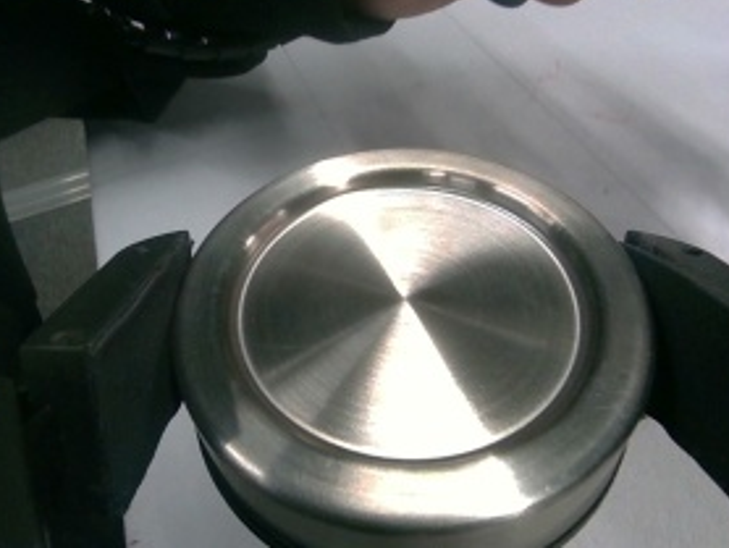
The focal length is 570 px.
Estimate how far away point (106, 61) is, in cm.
23.9
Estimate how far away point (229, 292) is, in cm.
8.3
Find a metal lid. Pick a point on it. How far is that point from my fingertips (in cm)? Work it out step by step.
Where the fingertips would meet: pixel (398, 266), depth ≈ 11.2 cm
Metal lid: pixel (413, 344), depth ≈ 7.7 cm
Ahead = object depth − fingertip depth = 7.7 − 11.2 = -3.5 cm
Right of the fingertips ≈ -0.1 cm
Down from the fingertips ≈ 0.9 cm
Distance = √(ahead² + right² + down²) = √((-3.5)² + (-0.1)² + 0.9²) = 3.6 cm
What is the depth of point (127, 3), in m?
0.195
